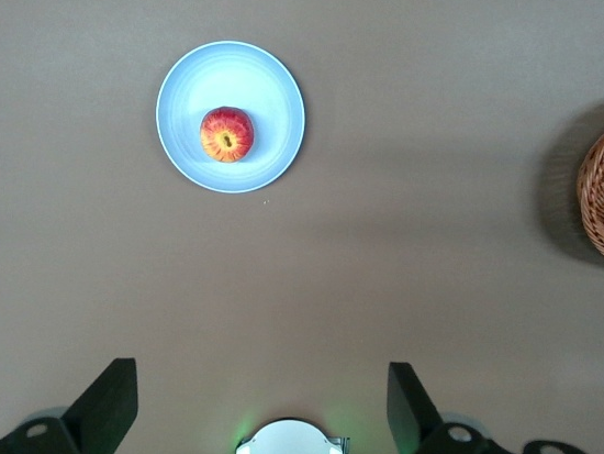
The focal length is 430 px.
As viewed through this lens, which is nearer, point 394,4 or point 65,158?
point 394,4

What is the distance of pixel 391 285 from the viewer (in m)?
0.674

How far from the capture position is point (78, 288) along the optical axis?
66.5 centimetres

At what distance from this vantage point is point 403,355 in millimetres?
712

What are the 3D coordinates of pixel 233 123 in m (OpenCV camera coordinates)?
(-0.086, -0.130, 0.532)

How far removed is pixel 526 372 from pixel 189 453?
0.611 metres

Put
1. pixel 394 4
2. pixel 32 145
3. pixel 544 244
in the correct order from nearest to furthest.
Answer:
pixel 394 4 < pixel 32 145 < pixel 544 244

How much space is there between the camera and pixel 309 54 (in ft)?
1.874

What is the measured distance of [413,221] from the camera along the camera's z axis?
2.114ft

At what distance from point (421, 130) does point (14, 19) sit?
56.9 centimetres

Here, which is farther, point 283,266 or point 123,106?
point 283,266

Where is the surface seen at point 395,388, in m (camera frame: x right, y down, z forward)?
(0.031, 0.053, 0.141)

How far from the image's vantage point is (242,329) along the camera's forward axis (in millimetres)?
692

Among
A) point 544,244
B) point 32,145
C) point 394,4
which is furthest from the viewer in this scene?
point 544,244

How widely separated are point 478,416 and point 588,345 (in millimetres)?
217

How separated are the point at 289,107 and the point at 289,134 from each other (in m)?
0.037

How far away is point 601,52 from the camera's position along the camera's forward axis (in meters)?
0.581

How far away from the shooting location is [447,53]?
57.6 centimetres

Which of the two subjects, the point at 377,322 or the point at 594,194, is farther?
the point at 377,322

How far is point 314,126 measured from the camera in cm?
60.0

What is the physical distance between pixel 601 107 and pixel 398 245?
340 mm

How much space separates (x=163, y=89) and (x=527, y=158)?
0.522 metres

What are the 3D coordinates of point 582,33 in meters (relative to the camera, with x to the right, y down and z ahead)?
(0.375, -0.258, 0.574)
